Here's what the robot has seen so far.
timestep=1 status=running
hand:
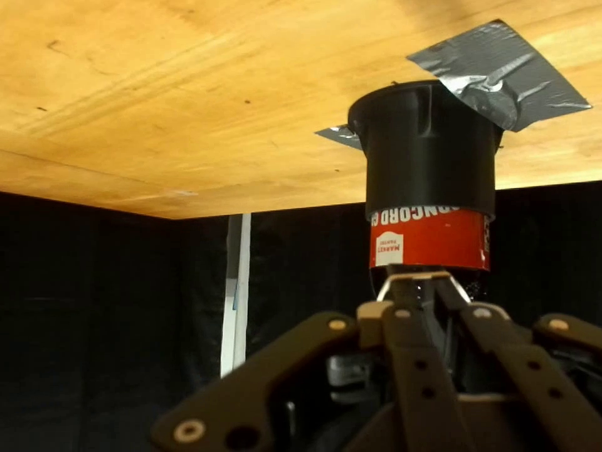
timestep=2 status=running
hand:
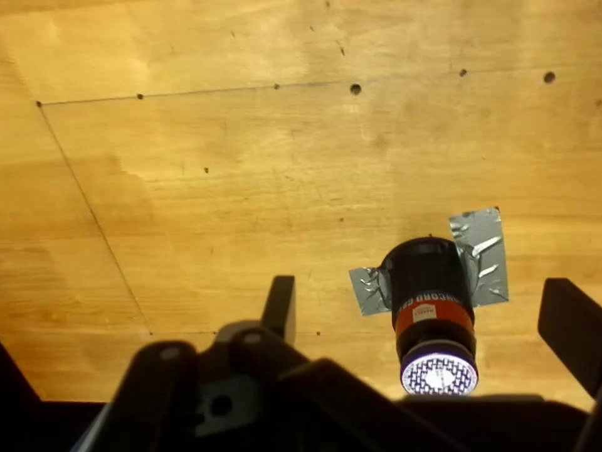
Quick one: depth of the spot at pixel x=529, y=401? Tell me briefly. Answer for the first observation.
Estimated at 8.3 cm.
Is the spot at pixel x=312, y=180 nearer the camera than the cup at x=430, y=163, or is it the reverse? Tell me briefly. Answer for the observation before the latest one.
Looks like the cup at x=430, y=163.
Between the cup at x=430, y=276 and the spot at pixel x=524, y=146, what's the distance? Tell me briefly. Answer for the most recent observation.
Roughly 14.8 cm.
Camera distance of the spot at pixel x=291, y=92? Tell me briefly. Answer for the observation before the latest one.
Roughly 27.7 cm.
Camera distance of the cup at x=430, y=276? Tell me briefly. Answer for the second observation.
Somewhere near 44.1 cm.
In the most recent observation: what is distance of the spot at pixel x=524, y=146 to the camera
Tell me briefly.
40.3 cm or so.
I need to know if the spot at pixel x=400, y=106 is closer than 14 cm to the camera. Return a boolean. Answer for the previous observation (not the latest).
False
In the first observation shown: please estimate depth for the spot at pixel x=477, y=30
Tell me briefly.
20.1 cm from the camera.
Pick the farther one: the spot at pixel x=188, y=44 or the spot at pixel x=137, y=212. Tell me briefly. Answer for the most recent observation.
Probably the spot at pixel x=137, y=212.
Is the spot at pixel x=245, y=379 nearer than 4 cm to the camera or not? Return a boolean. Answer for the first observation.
False
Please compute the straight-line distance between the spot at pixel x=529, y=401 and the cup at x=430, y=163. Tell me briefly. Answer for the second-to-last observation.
Best guess: 19.1 cm.
